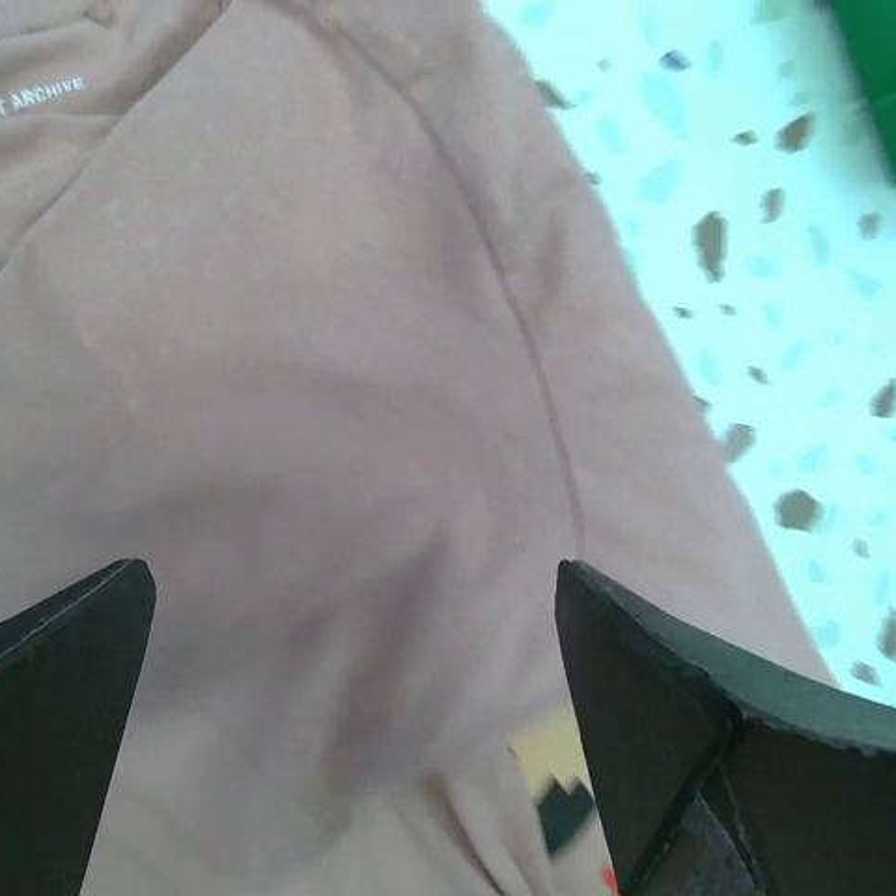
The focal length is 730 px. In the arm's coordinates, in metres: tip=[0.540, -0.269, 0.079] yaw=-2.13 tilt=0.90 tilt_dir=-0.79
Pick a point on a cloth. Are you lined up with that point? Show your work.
Cloth: at (239, 294)
Spot straight below the gripper: (297, 544)
Gap right in the picture ≈ -0.017 m
Gap up in the picture ≈ 0.069 m
Picture right, in the arm's axes = (cos(yaw), sin(yaw)) = (cos(-2.13), sin(-2.13)) = (-0.531, -0.848)
Picture up, in the arm's axes = (-sin(yaw), cos(yaw)) = (0.848, -0.531)
Move = gap right × picture right + gap up × picture up = -0.017 × (-0.531, -0.848) + 0.069 × (0.848, -0.531) = (0.068, -0.022) m
Goal = tip + move = (0.540, -0.269) + (0.068, -0.022) = (0.608, -0.291) m
Length of the move = √(0.068² + (-0.022)²) = 0.071 m
Lined up (within 0.02 m)? 0.071 ≥ 0.02, so no
